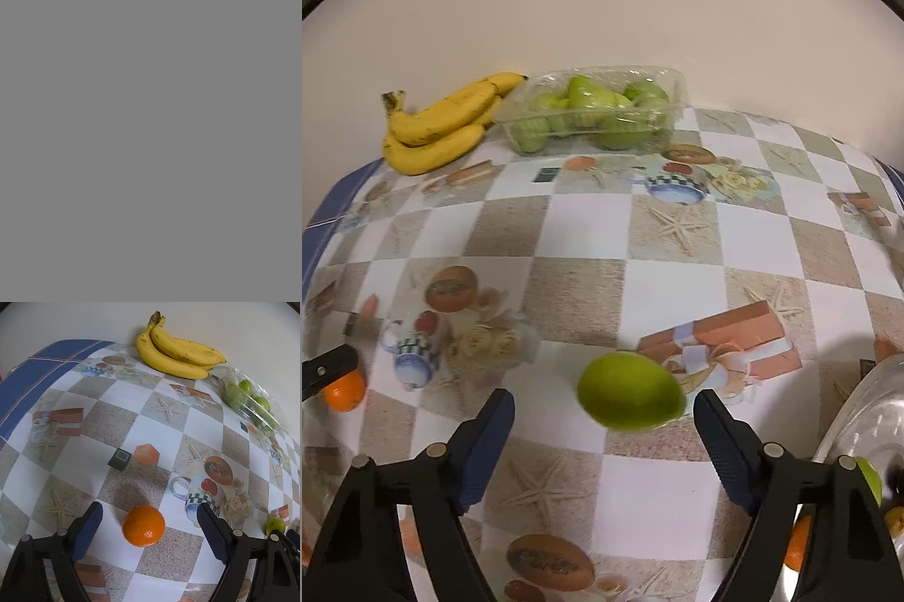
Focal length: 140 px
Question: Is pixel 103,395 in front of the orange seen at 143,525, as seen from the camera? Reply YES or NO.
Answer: NO

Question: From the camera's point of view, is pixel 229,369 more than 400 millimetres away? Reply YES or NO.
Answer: NO

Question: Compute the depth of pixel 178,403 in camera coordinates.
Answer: 219 millimetres

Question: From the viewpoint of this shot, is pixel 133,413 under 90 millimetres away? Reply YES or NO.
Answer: NO

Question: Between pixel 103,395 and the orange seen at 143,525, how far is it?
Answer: 187 millimetres

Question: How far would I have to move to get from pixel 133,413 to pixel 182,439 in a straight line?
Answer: 76 millimetres

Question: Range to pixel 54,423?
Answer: 163 millimetres

